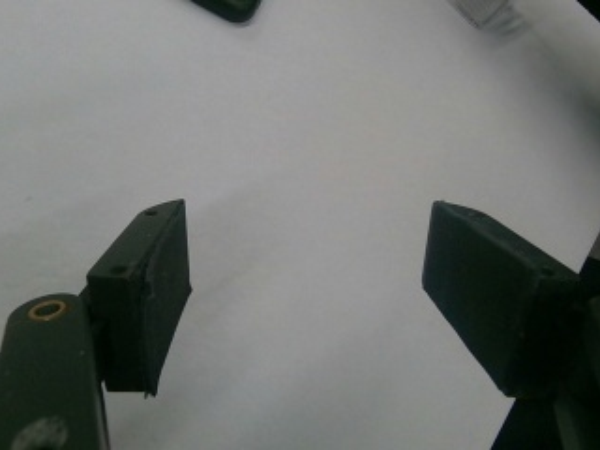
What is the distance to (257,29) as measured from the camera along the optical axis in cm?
22.6

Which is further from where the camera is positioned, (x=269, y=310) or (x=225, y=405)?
(x=269, y=310)

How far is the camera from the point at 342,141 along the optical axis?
0.218 metres

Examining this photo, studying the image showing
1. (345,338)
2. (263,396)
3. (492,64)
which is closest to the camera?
(263,396)

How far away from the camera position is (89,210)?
0.143 metres

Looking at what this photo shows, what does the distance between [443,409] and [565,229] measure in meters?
0.166

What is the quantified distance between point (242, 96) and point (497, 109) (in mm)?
200

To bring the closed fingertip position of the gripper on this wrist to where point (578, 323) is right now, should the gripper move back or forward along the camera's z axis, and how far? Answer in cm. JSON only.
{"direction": "back", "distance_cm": 3.8}

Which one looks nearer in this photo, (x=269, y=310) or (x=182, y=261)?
(x=182, y=261)

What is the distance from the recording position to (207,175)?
172 millimetres

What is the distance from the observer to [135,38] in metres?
0.186

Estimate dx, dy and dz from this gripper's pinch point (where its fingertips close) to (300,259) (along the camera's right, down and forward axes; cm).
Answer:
(0.0, 1.3, 6.3)

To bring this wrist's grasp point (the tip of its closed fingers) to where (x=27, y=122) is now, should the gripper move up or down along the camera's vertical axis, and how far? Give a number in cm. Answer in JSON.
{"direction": "up", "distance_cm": 4.1}

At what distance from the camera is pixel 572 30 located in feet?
1.401

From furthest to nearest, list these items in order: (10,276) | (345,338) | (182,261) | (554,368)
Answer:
1. (345,338)
2. (10,276)
3. (182,261)
4. (554,368)

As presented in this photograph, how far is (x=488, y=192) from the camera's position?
256 millimetres

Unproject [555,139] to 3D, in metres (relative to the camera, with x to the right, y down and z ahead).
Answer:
(0.192, -0.064, 0.322)

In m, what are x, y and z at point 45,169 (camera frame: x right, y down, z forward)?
(-0.094, -0.020, 0.142)

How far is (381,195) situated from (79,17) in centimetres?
16.7

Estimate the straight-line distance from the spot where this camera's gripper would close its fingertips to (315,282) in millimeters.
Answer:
66

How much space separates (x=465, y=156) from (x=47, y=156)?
230 mm

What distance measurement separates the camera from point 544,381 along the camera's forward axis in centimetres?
7.9

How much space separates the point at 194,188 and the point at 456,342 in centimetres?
13.8

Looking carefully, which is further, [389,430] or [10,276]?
[389,430]

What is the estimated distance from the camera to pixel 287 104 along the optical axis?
0.212 m

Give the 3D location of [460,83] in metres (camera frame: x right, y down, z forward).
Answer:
(0.112, -0.100, 0.296)

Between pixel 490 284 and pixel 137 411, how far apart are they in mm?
108
